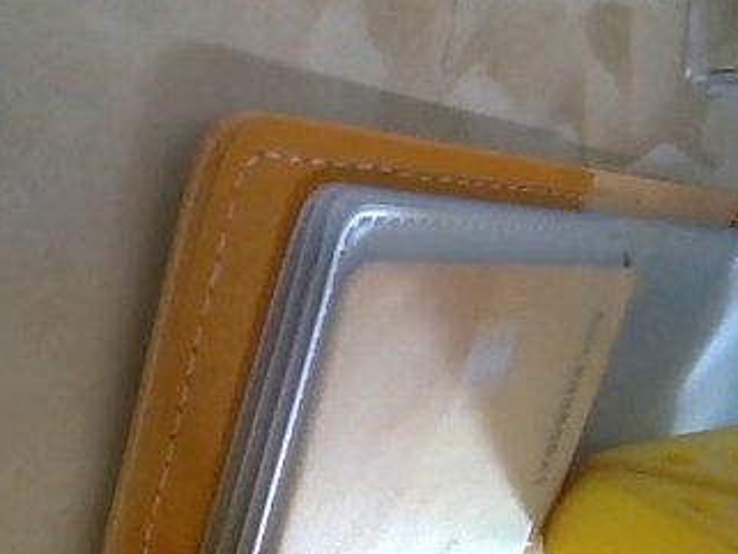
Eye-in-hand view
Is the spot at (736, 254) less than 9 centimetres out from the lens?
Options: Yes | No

No

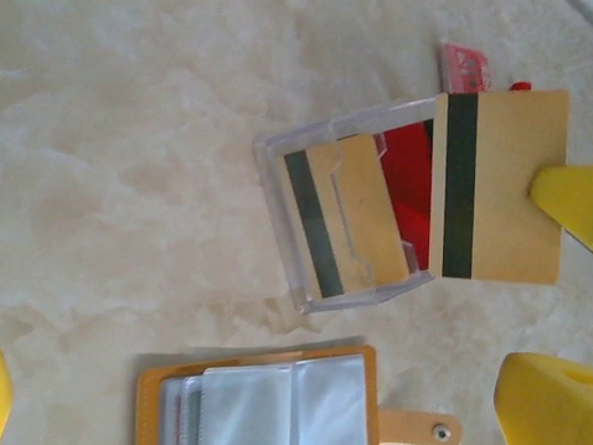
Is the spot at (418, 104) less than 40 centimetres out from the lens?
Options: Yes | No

Yes

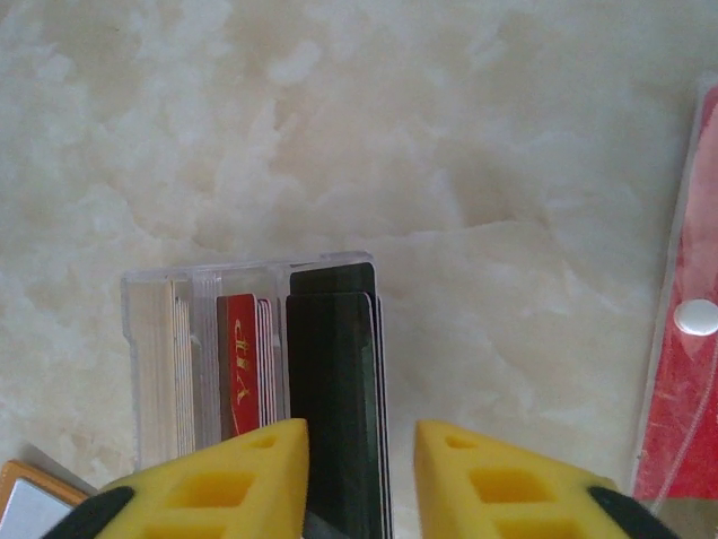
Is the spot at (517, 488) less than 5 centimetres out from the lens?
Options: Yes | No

No

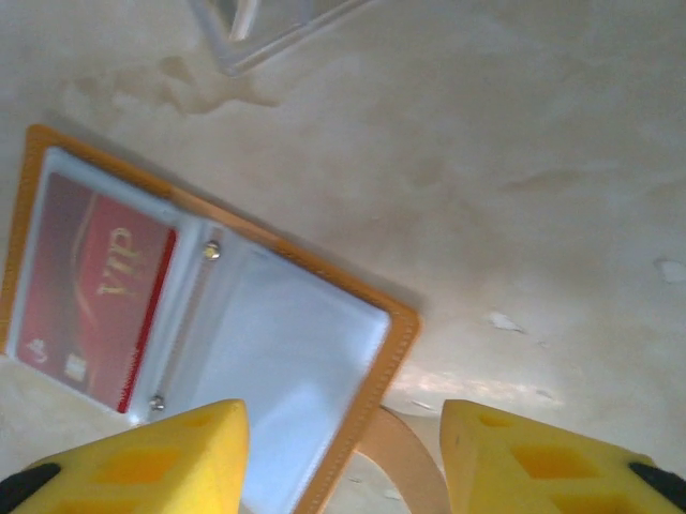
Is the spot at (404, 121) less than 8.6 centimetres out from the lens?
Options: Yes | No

No

